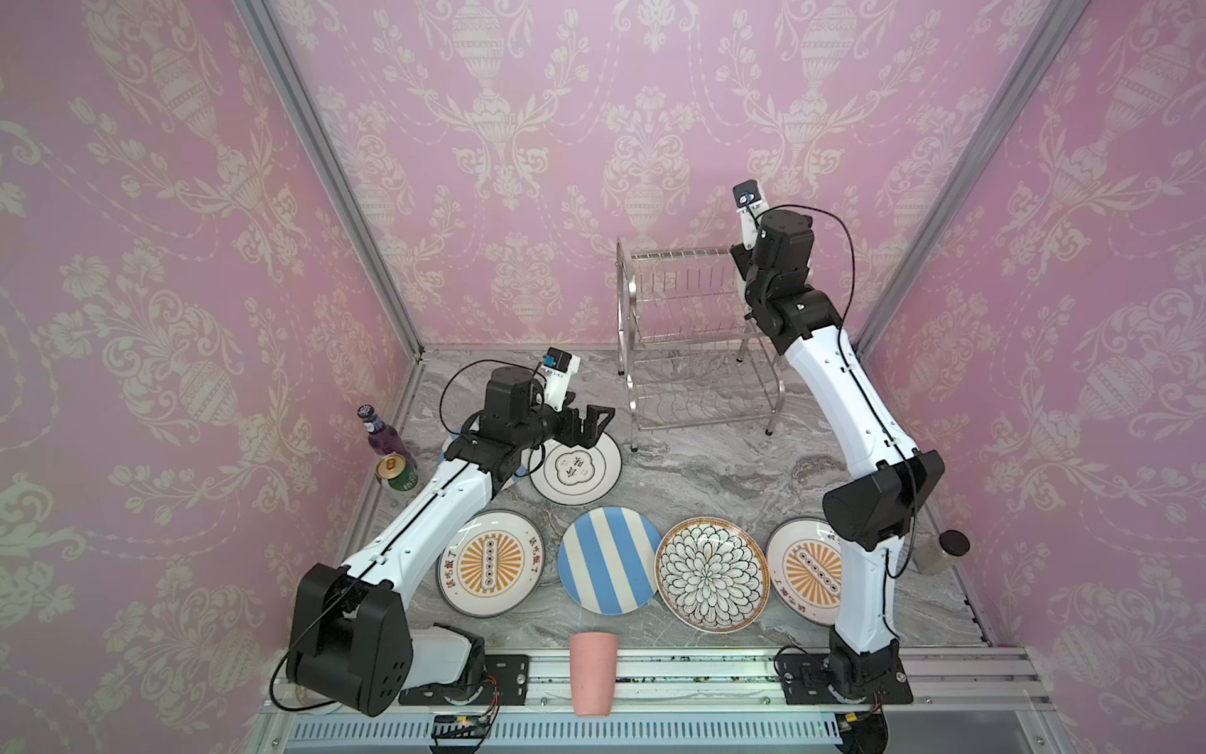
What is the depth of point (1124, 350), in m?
0.636
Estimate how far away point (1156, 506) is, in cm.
59.6
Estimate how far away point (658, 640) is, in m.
0.796
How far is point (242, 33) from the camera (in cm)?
70.5
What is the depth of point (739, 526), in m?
0.917
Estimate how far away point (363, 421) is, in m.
0.853
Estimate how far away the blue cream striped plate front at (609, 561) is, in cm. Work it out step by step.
Real span ≈ 19.7 cm
Edges: (609, 507), (609, 615)
Span in pixels = 615 - 507 = 108 px
Focal length ≈ 470 px
Depth = focal length * real span / span in pixels = 470 * 19.7 / 108 = 85.7 cm
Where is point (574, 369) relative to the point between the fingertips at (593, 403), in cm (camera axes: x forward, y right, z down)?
-8.9, -2.5, -5.5
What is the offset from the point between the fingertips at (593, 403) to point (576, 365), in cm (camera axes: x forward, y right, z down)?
-8.6, -2.3, -6.2
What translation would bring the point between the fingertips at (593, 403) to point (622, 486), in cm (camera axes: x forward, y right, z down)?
16.2, 5.3, 17.7
